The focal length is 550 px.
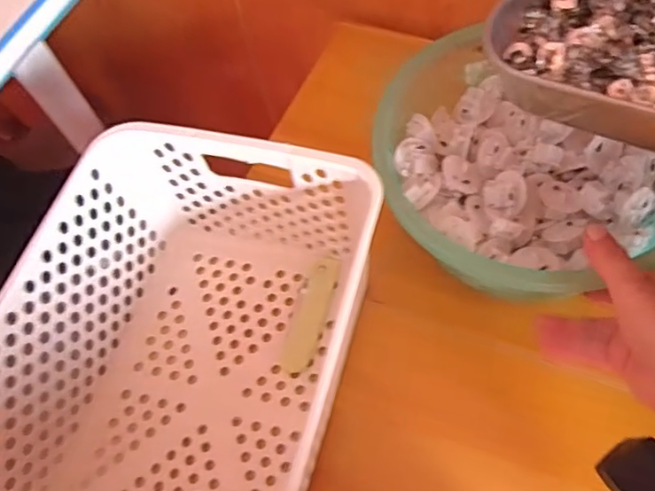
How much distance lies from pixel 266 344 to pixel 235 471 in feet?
0.320

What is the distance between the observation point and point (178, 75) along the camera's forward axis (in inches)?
35.22

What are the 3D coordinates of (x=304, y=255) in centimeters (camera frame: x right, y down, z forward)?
(-1.7, 1.0, 45.8)

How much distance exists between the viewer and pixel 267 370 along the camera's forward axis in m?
0.420

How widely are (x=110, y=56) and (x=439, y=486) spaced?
2.702 ft

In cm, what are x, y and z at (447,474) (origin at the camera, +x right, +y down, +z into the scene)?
(8.8, 16.9, 38.1)

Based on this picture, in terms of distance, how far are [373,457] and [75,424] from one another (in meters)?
0.218

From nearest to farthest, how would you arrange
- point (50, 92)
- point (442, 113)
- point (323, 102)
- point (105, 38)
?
point (442, 113)
point (323, 102)
point (50, 92)
point (105, 38)

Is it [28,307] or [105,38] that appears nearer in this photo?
[28,307]

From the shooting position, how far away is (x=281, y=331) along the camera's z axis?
0.435 m

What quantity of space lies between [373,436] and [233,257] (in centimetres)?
19.2

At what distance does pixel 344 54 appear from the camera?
0.585 metres

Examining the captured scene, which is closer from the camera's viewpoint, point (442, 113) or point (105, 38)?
point (442, 113)

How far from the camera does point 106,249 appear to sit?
42.5 centimetres

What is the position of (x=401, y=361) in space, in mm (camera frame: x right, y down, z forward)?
(58, 90, 411)

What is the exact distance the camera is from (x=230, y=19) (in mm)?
739

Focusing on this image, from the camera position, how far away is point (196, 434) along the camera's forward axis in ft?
1.309

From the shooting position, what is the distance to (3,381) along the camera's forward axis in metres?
0.354

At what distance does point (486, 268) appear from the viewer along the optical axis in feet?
1.242

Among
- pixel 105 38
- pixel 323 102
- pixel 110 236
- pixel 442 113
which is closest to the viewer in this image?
pixel 110 236

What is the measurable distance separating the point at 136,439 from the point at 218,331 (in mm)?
98

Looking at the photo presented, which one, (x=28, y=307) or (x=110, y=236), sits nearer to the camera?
(x=28, y=307)

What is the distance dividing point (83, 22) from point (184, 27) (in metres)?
0.175
